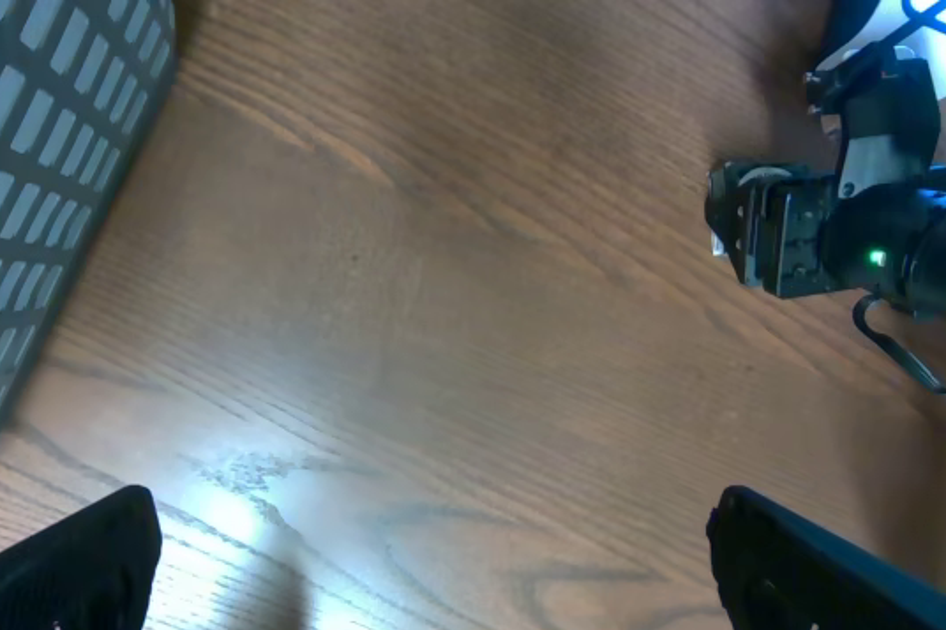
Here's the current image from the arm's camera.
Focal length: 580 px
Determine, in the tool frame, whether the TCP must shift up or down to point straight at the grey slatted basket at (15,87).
up
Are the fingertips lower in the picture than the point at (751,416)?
yes
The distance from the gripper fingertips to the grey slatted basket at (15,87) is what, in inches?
9.0
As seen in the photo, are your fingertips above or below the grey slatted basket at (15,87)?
below
